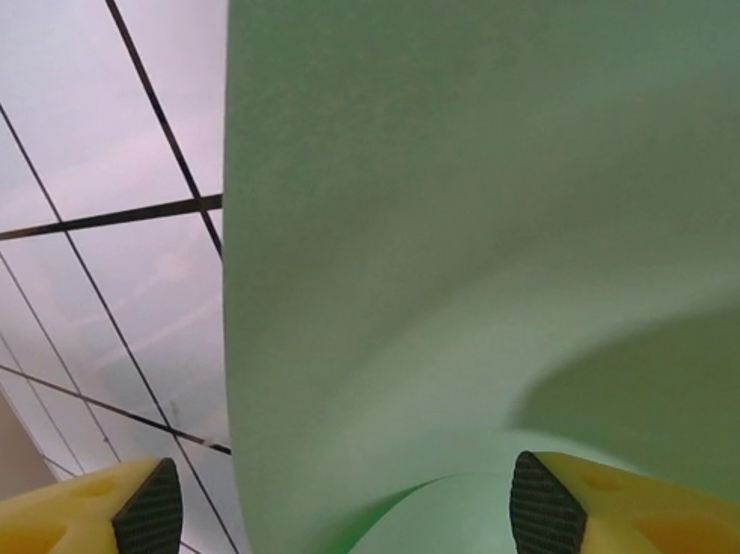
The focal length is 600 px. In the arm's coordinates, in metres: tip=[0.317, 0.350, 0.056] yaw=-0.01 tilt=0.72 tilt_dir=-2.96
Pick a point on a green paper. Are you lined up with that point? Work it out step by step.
Green paper: pixel (522, 119)
Going straight down, the gripper lands at: (477, 350)
Gap right in the picture ≈ 0.002 m
Gap up in the picture ≈ 0.048 m
Picture right, in the arm's axes = (cos(yaw), sin(yaw)) = (cos(-0.01), sin(-0.01)) = (1.000, -0.010)
Picture up, in the arm's axes = (-sin(yaw), cos(yaw)) = (0.010, 1.000)
Move = gap right × picture right + gap up × picture up = 0.002 × (1.000, -0.010) + 0.048 × (0.010, 1.000) = (0.002, 0.048) m
Target = tip + move = (0.317, 0.350) + (0.002, 0.048) = (0.319, 0.398) m
Length of the move = √(0.002² + 0.048²) = 0.048 m
Lined up (within 0.02 m)? 0.048 ≥ 0.02, so no
